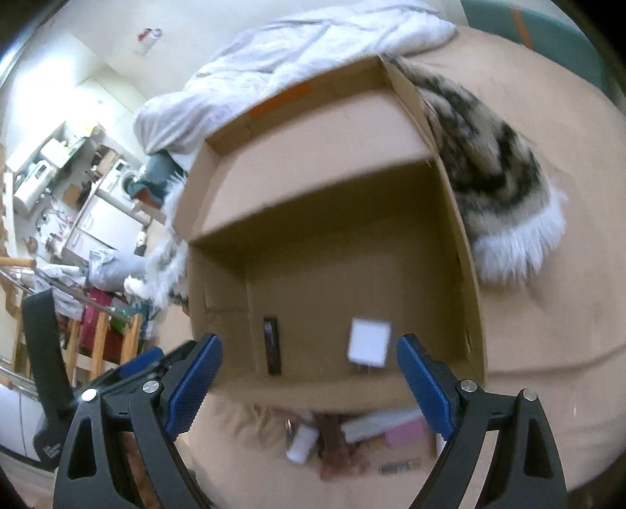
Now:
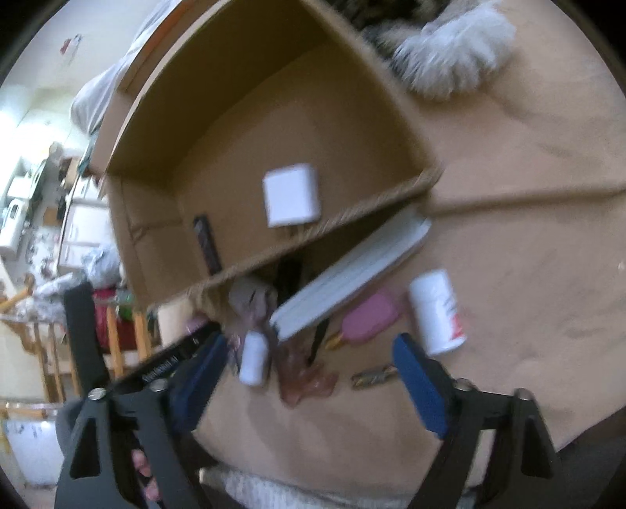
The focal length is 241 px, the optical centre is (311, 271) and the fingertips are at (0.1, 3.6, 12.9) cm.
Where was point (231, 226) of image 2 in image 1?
[299, 341]
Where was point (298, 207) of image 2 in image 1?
[376, 355]
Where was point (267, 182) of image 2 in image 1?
[356, 326]
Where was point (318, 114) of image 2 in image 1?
[406, 280]
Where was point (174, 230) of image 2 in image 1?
[240, 317]
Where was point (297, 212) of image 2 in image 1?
[373, 359]
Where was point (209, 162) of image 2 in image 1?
[292, 274]
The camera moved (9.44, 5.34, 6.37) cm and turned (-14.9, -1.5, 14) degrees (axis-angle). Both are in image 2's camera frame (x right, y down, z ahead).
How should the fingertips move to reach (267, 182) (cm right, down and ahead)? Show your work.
Same point in image 1: (356, 326)
Lens distortion: small
With the camera's turn undone = (356, 326) rotated by (14.9, 1.5, -14) degrees = (366, 250)
Shift in x = 366 - 267 = 99 px
Pixels from centre = 366 - 311 = 55 px
Depth = (focal length · move right - pixels from centre · move ahead) / shift = (241 · 9.44 - 55 · 6.37) / 99 = (2275.04 - 350.35) / 99 = 1924.69 / 99 = 19.4 cm
Right of the camera ≈ -3.8 cm
Down from the camera ≈ -7.6 cm
From the fingertips = (right, down, depth) - fingertips = (-3.8, -7.6, 19.4) - (0.1, 3.6, 12.9) = (-3.9, -11.2, 6.5) cm
Would the fingertips close on that exact spot? no
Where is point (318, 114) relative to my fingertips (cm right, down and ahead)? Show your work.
Same point in image 1: (406, 280)
Lens distortion: large, but it mostly cancels out here
With the camera's turn undone = (406, 280) rotated by (14.9, 1.5, -14) degrees = (409, 191)
Shift in x = 409 - 318 = 91 px
Pixels from centre = 409 - 311 = 98 px
Depth = (focal length · move right - pixels from centre · move ahead) / shift = (241 · 9.44 - 98 · 6.37) / 91 = (2275.04 - 624.26) / 91 = 1650.78 / 91 = 18.1 cm
Right of the camera ≈ 0.6 cm
Down from the camera ≈ -13.8 cm
From the fingertips = (right, down, depth) - fingertips = (0.6, -13.8, 18.1) - (0.1, 3.6, 12.9) = (0.5, -17.4, 5.2) cm
Would the fingertips close on that exact spot? no
